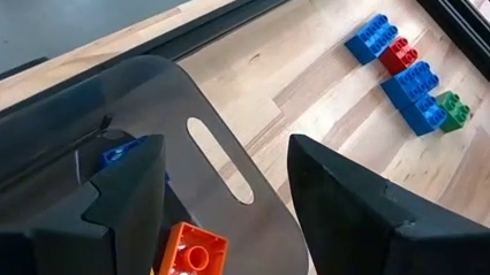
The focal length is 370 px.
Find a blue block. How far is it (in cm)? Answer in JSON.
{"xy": [376, 33], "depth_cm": 39.7}
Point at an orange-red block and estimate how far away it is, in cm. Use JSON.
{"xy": [191, 265], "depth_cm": 20.0}
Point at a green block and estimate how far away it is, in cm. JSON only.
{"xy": [455, 108], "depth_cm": 39.4}
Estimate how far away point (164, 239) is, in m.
0.217
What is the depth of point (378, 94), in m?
0.382
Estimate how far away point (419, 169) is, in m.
0.358
